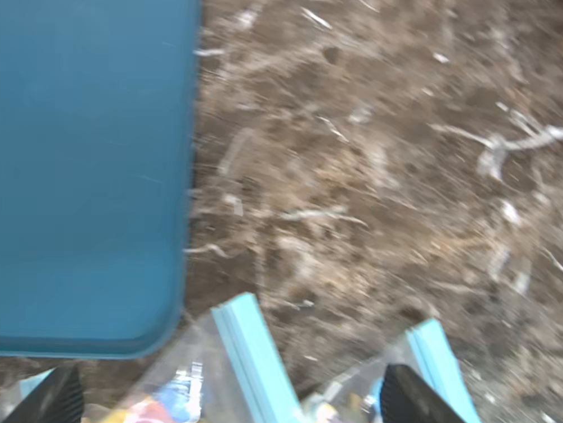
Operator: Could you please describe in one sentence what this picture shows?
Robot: A blue tray lies on a brown, marble-patterned surface, with clear plastic bags that have light blue strips along the bottom edge and dark gripper tips in front of them.
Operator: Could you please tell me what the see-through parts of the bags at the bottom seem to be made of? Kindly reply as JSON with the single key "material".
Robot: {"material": "clear plastic"}
Operator: Tell me how far it is between pixel (387, 240) and the blue tray located at (22, 117). Reply in plain English.
Robot: Best guess: 11.8 in.
Operator: Could you work out the distance between pixel (441, 301) and pixel (233, 280)? Reply in plain English.
Robot: About 5.5 in.
Operator: Estimate depth: pixel (539, 345). Reply in plain English.
Robot: Roughly 10.8 in.
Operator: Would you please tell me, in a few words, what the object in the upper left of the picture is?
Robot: A blue tray
